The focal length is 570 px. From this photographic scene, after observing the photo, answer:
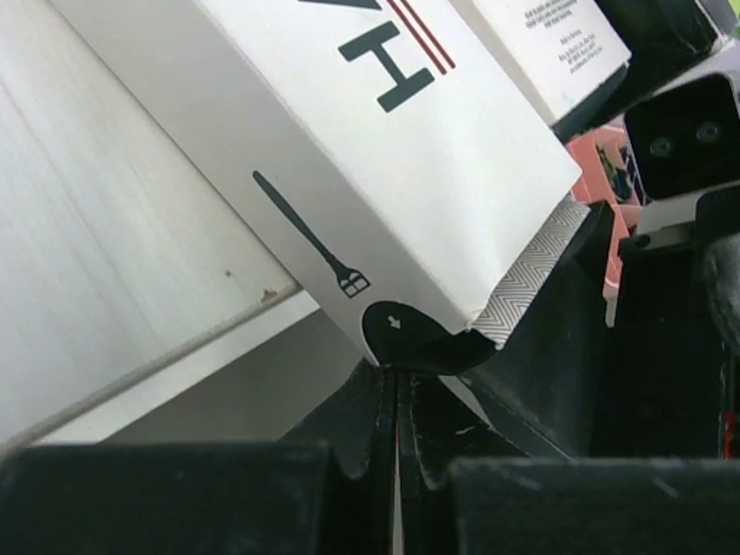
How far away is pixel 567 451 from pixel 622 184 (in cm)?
73.0

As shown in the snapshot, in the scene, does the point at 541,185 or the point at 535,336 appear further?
the point at 535,336

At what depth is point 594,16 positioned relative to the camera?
0.149 meters

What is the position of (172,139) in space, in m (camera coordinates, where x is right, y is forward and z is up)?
(-0.035, 0.101, 0.024)

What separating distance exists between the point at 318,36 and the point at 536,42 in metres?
0.058

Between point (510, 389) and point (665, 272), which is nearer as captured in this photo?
point (510, 389)

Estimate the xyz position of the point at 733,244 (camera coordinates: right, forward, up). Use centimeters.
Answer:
(5.8, 8.7, 0.5)

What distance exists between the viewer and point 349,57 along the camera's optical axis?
94 millimetres

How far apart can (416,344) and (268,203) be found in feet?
0.118

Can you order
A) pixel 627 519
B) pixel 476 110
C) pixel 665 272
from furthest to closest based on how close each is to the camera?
pixel 665 272 > pixel 476 110 > pixel 627 519

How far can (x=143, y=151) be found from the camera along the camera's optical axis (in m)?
0.097

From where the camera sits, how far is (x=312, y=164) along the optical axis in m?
0.089

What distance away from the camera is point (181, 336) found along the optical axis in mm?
92

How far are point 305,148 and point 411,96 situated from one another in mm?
24

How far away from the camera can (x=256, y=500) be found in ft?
0.106

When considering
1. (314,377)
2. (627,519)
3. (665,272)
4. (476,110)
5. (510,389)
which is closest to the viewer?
(627,519)

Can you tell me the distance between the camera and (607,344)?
0.184 m

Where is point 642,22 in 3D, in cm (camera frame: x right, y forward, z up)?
(7.7, 15.4, 7.2)

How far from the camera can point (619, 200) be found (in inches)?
30.55

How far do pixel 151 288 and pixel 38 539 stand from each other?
64mm

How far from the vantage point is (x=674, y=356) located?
6.53 inches

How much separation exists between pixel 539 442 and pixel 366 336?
0.076 metres

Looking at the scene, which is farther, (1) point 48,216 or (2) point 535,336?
(2) point 535,336
